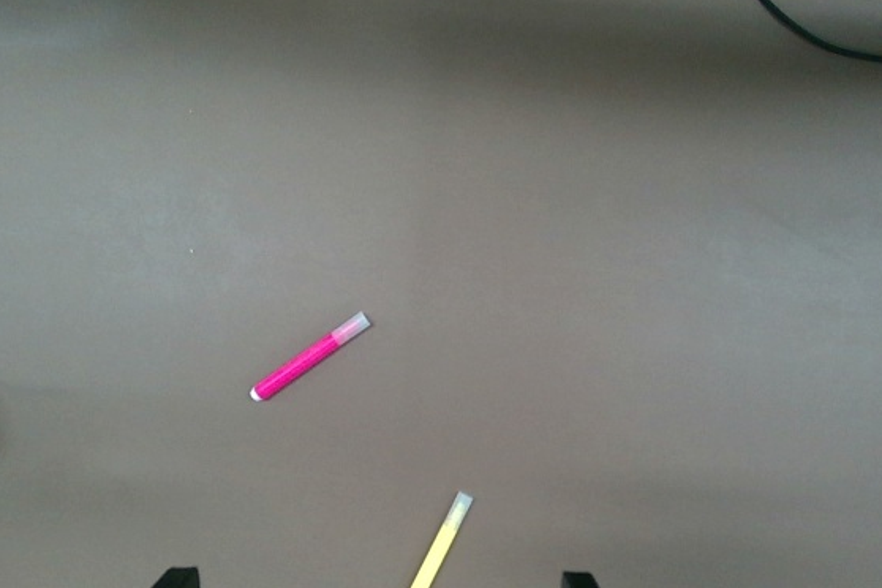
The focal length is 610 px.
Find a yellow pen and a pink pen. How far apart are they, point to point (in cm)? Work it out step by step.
Yellow pen: at (440, 549), depth: about 59.7 cm
Pink pen: at (334, 340), depth: about 58.8 cm
Gap across the image: about 22.7 cm
Depth gap = 59.7 - 58.8 = 0.9 cm
Straight-line distance = sqrt(gap across the image^2 + depth gap^2) = sqrt(22.7^2 + 0.9^2) = 22.7 cm
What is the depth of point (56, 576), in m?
0.605
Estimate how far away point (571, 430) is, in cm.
59.4
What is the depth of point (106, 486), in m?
0.601
